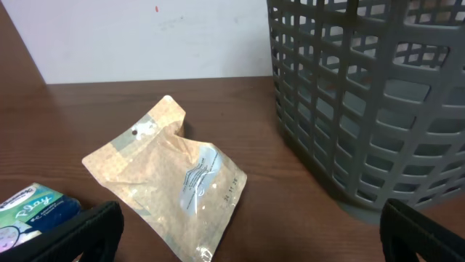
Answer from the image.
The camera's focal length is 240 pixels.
### From the viewpoint of someone looking out from the camera, is the teal packet @ x=39, y=207 on their left or right?
left

### Seen from the camera, which direction should I sweep my arm to get from the beige pouch over to the teal packet @ x=39, y=207: right or left?
left

### If the gripper must move toward the beige pouch, should it shift right or left in this view?
left

